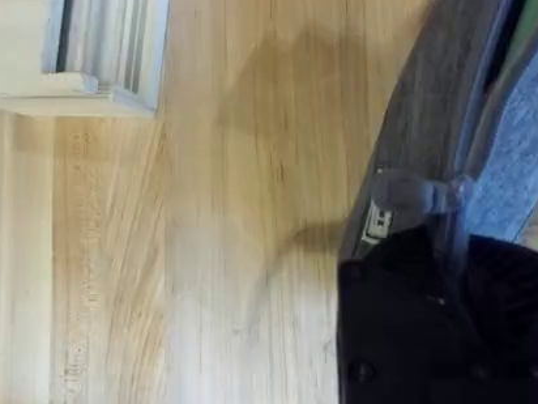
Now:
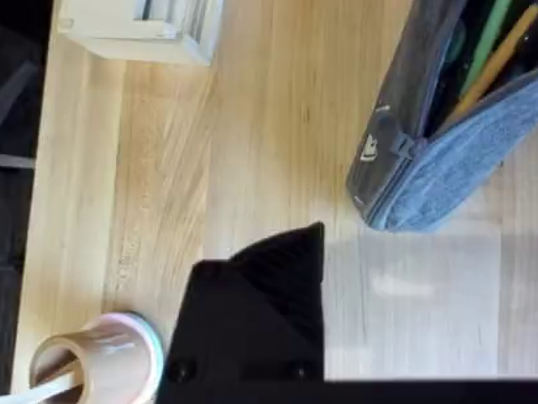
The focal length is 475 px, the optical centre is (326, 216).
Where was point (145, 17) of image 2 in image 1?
[59, 69]
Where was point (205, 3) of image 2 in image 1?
[140, 39]
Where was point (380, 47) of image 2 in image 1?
[366, 76]
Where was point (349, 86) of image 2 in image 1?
[331, 130]
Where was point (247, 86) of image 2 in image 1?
[202, 139]
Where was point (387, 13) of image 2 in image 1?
[370, 31]
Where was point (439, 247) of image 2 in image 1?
hidden
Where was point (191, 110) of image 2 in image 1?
[136, 174]
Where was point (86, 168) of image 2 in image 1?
[18, 254]
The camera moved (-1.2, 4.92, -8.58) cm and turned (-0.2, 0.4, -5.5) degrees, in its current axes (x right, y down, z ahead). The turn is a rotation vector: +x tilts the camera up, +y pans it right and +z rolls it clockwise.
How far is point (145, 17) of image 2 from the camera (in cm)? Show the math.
Same point in image 1: (59, 69)
Lens distortion: small
Corrected for the turn = (59, 69) rotated by (0.2, -0.4, 5.5) degrees = (70, 41)
Parallax in x = 70 − 145 = -75 px
Pixels from centre = 70 − 326 = -256 px
Depth = (focal length × move right − pixels from centre × move ahead) ÷ parallax = (475 × (-1.2) − (-256) × (-8.58)) ÷ (-75) = (-570 − 2196.48) ÷ (-75) = -2766.48 ÷ (-75) = 36.9 cm
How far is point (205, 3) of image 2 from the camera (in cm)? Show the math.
Same point in image 1: (140, 39)
Lens distortion: small
Corrected for the turn = (140, 39) rotated by (0.2, -0.4, 5.5) degrees = (154, 19)
Parallax in x = 154 − 205 = -51 px
Pixels from centre = 154 − 326 = -172 px
Depth = (focal length × move right − pixels from centre × move ahead) ÷ parallax = (475 × (-1.2) − (-172) × (-8.58)) ÷ (-51) = (-570 − 1475.76) ÷ (-51) = -2045.76 ÷ (-51) = 40.1 cm
